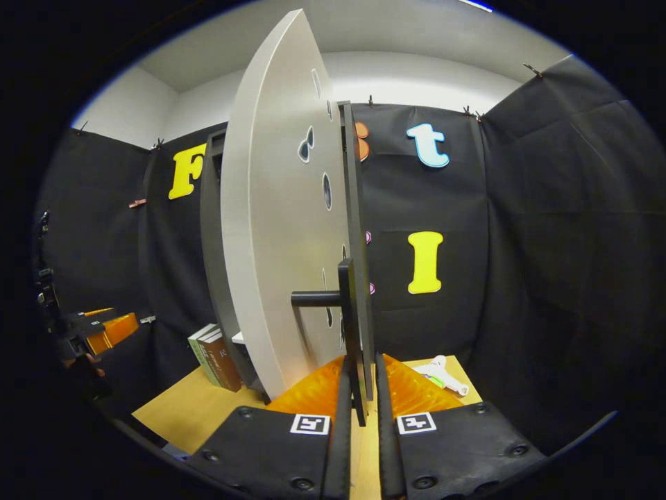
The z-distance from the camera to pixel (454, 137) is 84.7 cm.
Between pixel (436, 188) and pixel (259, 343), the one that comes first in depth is pixel (259, 343).
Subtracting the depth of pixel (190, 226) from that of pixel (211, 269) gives -35.8 cm.
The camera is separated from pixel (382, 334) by 95.3 cm.
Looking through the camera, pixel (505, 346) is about 71.0 cm away.
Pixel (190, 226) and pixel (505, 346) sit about 157.0 cm from each other.
